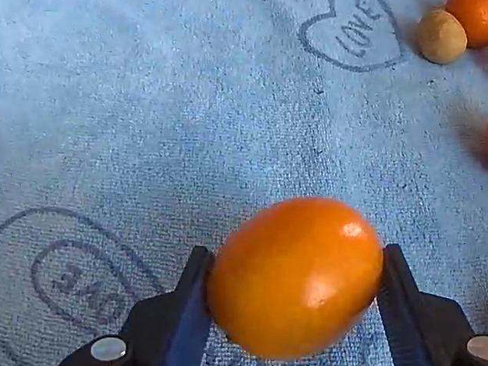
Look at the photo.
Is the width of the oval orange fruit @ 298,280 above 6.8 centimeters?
No.
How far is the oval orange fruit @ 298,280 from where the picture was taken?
Its depth is about 9.7 centimeters.
